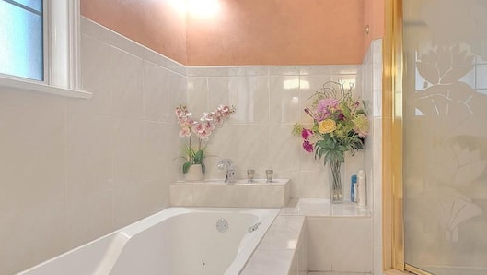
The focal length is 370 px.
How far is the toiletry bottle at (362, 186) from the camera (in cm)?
266.6
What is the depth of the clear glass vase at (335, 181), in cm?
288.1
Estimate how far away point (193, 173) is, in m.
2.88
